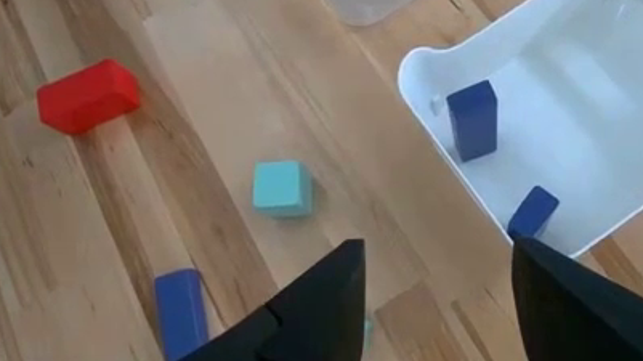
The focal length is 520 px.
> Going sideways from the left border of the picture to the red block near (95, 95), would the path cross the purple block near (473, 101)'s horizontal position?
No
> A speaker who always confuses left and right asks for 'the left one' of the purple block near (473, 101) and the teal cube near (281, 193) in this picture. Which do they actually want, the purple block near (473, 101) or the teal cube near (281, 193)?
The purple block
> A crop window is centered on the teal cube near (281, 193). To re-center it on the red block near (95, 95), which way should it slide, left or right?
Left
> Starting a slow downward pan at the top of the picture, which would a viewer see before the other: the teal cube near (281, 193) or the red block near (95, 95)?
The red block
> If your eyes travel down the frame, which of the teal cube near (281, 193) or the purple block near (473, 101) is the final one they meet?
The teal cube
